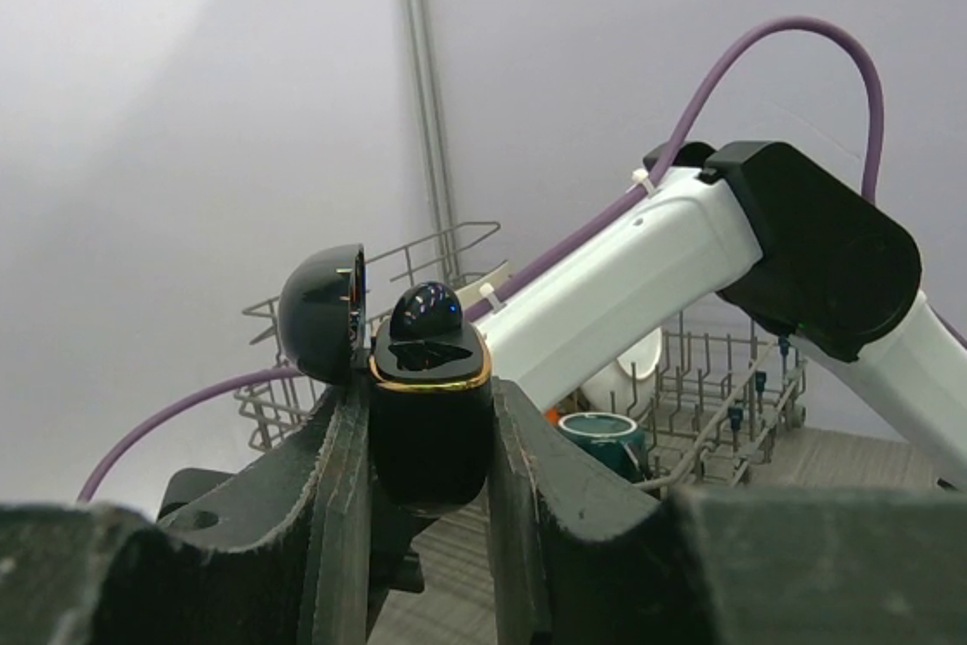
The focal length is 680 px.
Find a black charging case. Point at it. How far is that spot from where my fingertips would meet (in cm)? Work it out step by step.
Where the fingertips would meet: pixel (431, 390), depth ≈ 14.9 cm
Black charging case: pixel (427, 441), depth ≈ 12.4 cm
Forward = object depth - fingertip depth = 12.4 - 14.9 = -2.5 cm
Right of the fingertips ≈ 0.0 cm
Down from the fingertips ≈ 0.6 cm
Straight-line distance = √(forward² + right² + down²) = √((-2.5)² + 0.0² + 0.6²) = 2.6 cm
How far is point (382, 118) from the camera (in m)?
1.009
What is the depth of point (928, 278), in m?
0.717
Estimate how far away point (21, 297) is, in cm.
67.0
